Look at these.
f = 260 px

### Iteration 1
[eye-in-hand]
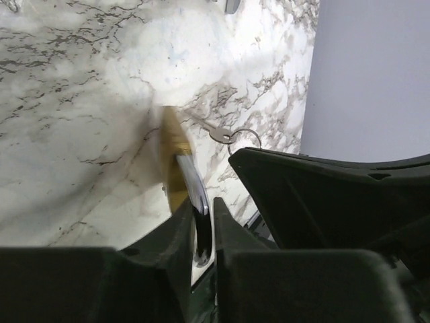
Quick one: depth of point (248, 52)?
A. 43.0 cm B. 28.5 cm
B
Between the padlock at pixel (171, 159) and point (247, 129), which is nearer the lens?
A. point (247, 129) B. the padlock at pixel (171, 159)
B
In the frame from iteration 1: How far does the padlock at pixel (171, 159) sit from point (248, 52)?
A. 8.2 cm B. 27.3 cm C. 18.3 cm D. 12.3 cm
C

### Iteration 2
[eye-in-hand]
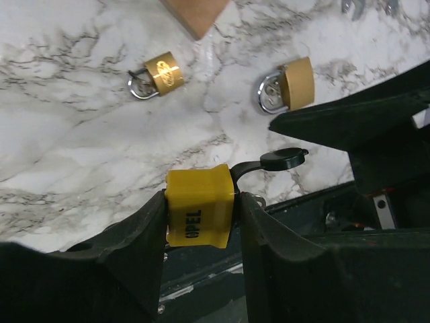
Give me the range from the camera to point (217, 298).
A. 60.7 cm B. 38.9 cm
B

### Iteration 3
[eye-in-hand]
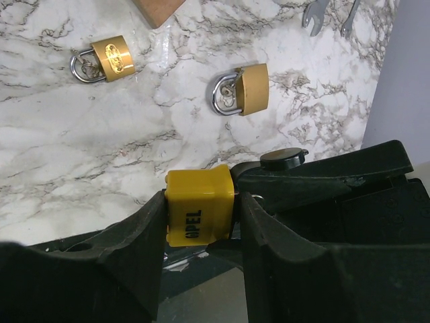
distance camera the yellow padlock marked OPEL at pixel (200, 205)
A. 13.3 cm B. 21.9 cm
A
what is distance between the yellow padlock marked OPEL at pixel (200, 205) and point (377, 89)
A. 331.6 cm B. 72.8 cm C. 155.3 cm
B

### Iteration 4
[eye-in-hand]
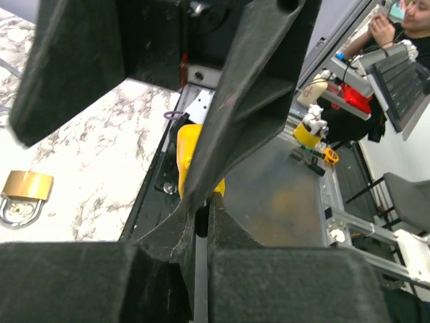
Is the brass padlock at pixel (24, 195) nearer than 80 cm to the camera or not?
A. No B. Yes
B
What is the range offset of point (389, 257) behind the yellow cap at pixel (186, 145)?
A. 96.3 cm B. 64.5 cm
B
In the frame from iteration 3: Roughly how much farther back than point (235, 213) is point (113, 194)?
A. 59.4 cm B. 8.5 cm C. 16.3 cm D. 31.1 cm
C
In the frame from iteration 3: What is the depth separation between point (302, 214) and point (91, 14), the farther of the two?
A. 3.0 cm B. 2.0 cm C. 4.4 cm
C
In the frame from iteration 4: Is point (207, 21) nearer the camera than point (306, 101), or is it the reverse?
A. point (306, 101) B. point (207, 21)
B
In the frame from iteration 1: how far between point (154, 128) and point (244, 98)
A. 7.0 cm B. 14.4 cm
B
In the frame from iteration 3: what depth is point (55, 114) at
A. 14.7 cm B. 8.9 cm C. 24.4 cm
C
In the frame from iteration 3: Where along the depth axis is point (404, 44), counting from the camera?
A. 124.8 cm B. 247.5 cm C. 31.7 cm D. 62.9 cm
D
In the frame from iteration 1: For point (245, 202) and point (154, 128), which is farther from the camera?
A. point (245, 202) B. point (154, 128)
A
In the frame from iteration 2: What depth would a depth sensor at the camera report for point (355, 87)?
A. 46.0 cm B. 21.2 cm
A
